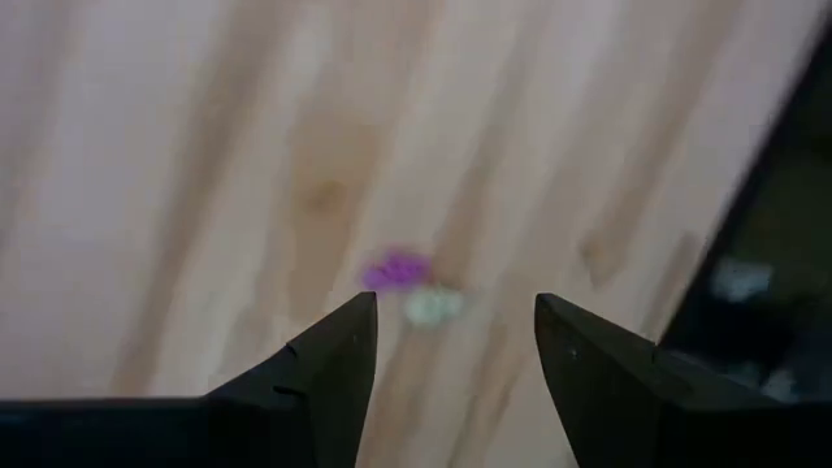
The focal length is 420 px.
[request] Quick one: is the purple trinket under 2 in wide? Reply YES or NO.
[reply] YES.
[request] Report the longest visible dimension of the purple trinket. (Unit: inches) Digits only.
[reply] 1.4
